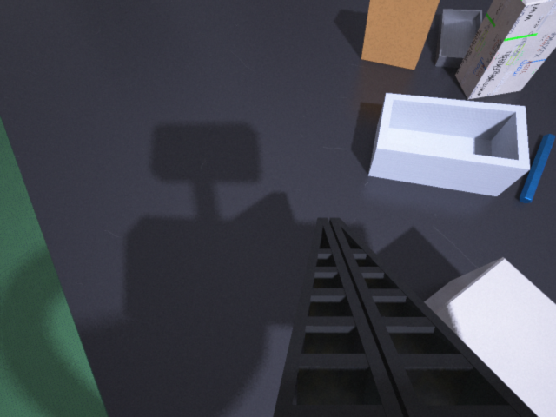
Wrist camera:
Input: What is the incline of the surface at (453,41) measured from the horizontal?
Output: 0°
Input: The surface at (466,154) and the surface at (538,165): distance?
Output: 0.067 m
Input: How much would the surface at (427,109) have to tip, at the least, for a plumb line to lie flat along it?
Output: 0°
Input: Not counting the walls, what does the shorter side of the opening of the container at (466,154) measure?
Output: 0.038 m
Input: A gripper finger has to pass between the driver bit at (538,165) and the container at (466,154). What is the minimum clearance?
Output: 0.012 m
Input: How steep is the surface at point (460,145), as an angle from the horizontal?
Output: 0°
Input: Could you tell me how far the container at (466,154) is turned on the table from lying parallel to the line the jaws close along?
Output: 16°
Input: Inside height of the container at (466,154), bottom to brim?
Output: 0.029 m
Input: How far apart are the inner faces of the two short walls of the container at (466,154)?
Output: 0.075 m
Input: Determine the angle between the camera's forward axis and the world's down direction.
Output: 26°
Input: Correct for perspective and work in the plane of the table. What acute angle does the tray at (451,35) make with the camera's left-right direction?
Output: 74°
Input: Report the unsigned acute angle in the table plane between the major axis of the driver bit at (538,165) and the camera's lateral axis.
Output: 57°
